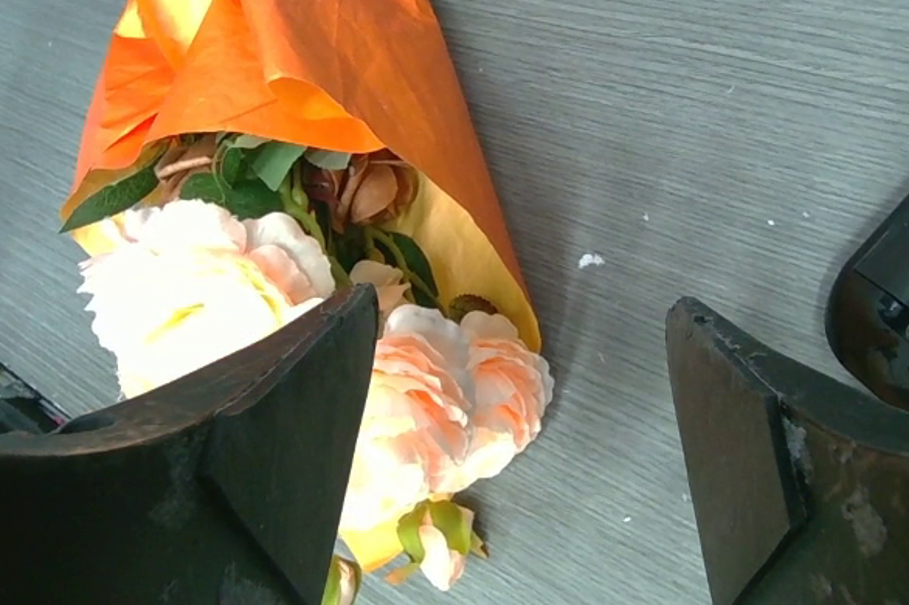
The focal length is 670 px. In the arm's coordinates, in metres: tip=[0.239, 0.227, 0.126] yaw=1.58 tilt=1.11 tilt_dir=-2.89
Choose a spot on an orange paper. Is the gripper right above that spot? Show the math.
Orange paper: pixel (278, 45)
Going straight down, the gripper lands at: (650, 327)
Gap right in the image ≈ -0.081 m
Gap up in the image ≈ 0.080 m
Image right, in the arm's axes = (cos(yaw), sin(yaw)) = (cos(1.58), sin(1.58)) = (-0.009, 1.000)
Image up, in the arm's axes = (-sin(yaw), cos(yaw)) = (-1.000, -0.009)
Move = gap right × image right + gap up × image up = -0.081 × (-0.009, 1.000) + 0.080 × (-1.000, -0.009) = (-0.079, -0.082) m
Goal = tip + move = (0.239, 0.227) + (-0.079, -0.082) = (0.160, 0.145) m
Distance to move = √((-0.079)² + (-0.082)²) = 0.114 m
Lined up (within 0.02 m)? 0.114 ≥ 0.02, so no
